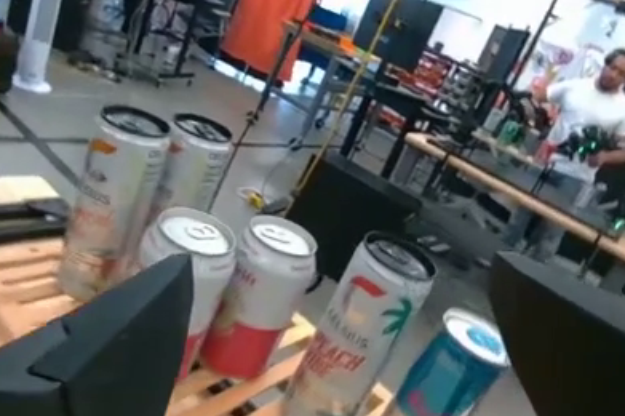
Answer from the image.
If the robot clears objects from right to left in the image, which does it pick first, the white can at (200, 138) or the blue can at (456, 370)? the blue can
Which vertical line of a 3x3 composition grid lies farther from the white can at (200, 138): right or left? right
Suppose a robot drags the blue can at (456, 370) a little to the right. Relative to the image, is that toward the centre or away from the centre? away from the centre
